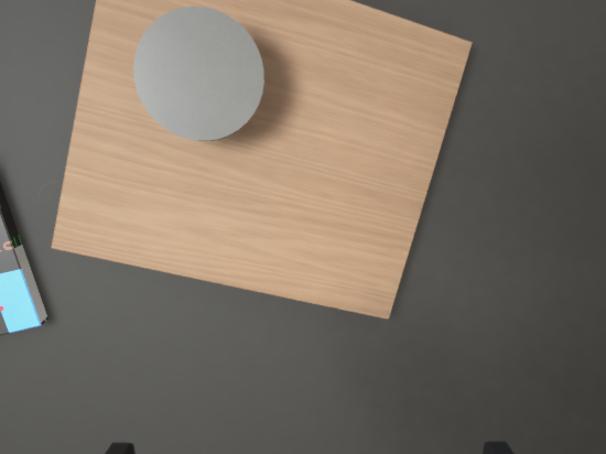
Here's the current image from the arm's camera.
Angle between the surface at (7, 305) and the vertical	90°
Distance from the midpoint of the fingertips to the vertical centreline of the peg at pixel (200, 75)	8.0 cm
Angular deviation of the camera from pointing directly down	12°
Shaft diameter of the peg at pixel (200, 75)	4.2 cm
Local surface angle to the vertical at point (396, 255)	90°
